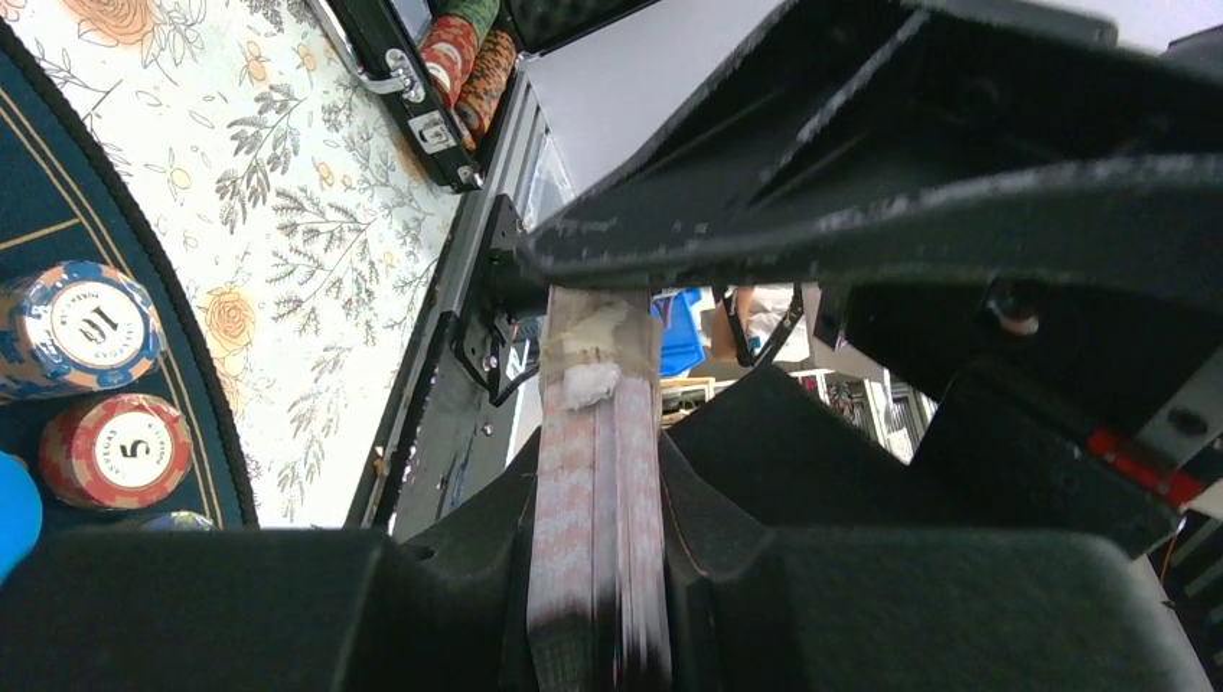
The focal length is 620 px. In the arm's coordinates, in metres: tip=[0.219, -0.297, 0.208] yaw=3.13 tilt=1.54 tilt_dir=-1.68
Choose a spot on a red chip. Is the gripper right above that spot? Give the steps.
Red chip: pixel (116, 440)
Spot straight below the gripper: (605, 430)
Error right in the image ≈ 0.000 m
Error up in the image ≈ 0.024 m
Image right, in the arm's axes = (cos(yaw), sin(yaw)) = (cos(3.13), sin(3.13)) = (-1.000, 0.012)
Image up, in the arm's axes = (-sin(yaw), cos(yaw)) = (-0.012, -1.000)
Move = error right × image right + error up × image up = 0.000 × (-1.000, 0.012) + 0.024 × (-0.012, -1.000) = (0.000, -0.024) m
New position = tip + move = (0.219, -0.297) + (0.000, -0.024) = (0.219, -0.321) m
Distance to move = √(0.000² + (-0.024)²) = 0.024 m
Lined up (within 0.02 m)? 0.024 ≥ 0.02, so no
